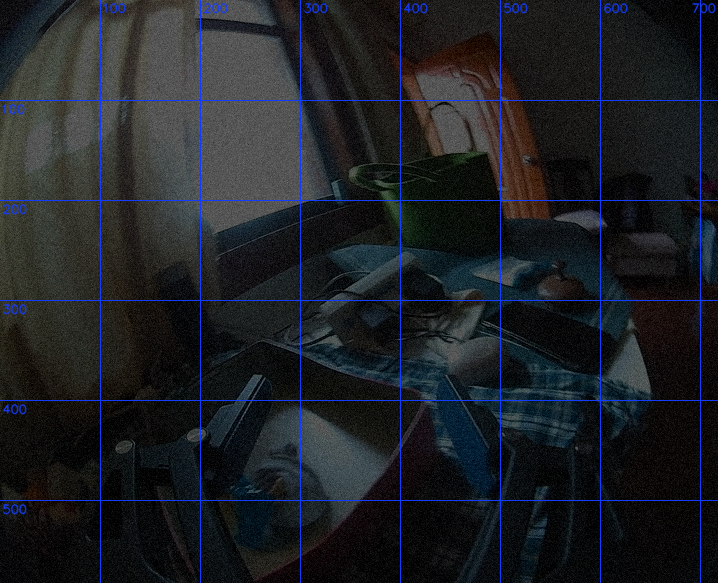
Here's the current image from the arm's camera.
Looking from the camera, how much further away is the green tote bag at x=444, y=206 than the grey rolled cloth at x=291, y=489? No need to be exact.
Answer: 435 mm
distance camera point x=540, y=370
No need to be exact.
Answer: 230 mm
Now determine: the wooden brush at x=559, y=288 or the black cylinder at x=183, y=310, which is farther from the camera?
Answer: the black cylinder
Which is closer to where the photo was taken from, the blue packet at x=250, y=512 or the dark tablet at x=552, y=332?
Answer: the blue packet
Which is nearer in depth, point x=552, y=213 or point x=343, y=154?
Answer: point x=343, y=154
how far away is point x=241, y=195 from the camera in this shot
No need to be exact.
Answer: 803 mm
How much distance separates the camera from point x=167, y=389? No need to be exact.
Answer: 344 mm
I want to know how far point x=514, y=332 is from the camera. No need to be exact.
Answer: 293 mm
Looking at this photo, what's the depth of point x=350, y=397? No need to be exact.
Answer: 235 mm
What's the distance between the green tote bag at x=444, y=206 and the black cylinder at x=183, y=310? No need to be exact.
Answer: 568 mm
